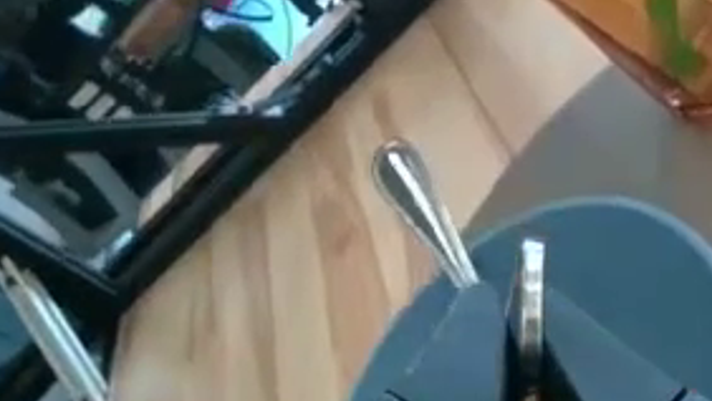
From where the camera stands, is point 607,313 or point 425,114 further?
point 425,114

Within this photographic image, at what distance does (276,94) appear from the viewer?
27.23 inches

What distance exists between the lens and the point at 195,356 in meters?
0.58

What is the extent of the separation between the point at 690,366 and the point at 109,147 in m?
0.52

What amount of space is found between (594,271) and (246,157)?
0.47 meters

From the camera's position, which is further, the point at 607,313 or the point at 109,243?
the point at 109,243

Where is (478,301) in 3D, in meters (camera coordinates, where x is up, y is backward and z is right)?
(-0.012, -0.100, 0.015)

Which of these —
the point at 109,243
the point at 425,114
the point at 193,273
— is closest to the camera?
the point at 425,114

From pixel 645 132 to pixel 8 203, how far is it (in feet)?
1.75

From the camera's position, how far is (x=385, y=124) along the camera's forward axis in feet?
1.88

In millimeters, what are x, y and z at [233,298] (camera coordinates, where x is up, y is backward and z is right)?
(-69, -594, -84)

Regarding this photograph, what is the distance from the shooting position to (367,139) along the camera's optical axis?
1.905 ft

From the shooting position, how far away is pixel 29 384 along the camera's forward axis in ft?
2.58

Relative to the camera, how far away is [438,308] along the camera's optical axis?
0.29 meters

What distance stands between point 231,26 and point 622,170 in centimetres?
147.0

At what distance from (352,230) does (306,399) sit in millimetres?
118

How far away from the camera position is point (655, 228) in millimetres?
226

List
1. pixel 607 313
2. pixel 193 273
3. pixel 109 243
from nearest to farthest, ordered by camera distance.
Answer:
pixel 607 313 < pixel 193 273 < pixel 109 243

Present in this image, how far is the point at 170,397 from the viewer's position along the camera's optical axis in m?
0.58

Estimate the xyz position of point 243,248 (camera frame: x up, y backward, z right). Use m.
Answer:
(-0.036, -0.635, -0.082)

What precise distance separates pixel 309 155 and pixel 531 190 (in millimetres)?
272

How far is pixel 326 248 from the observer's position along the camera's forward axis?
0.53m

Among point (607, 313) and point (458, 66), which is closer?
point (607, 313)
